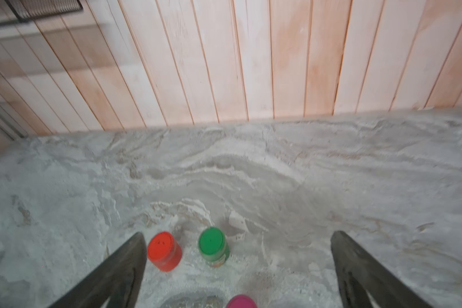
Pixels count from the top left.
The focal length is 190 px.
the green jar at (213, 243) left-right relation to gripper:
left
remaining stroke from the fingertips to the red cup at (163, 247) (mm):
90
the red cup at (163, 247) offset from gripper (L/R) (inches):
left: 3.8
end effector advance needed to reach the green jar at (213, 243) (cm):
9.0
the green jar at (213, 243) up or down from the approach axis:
down
